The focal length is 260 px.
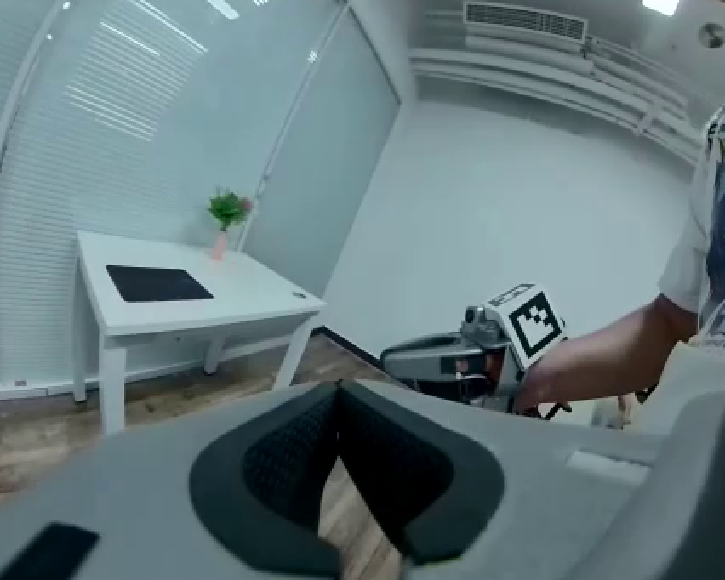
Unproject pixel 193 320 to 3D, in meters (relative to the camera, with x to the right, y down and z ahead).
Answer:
(-0.413, 0.087, 0.561)

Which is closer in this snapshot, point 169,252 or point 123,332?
point 123,332

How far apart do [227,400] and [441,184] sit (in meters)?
2.301

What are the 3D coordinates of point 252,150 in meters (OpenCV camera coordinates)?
(-0.556, -0.700, 1.106)

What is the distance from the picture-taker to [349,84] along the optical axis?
1.419 meters

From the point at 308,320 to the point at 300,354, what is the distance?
0.185 meters

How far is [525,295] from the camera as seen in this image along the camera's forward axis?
25.7 centimetres

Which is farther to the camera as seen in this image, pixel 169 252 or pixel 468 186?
pixel 468 186

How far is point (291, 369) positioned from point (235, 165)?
103.9 centimetres

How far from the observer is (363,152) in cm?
191.9

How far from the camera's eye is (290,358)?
118.1 cm

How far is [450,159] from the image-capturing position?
2.092m

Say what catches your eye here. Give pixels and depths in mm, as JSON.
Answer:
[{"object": "desk mat", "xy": [157, 284], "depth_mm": 608}]

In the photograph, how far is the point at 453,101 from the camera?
6.727 ft

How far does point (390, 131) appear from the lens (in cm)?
213.2

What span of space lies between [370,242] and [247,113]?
151.6 centimetres

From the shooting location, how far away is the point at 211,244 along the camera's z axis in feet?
3.811

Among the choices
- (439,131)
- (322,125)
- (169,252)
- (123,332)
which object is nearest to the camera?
(123,332)
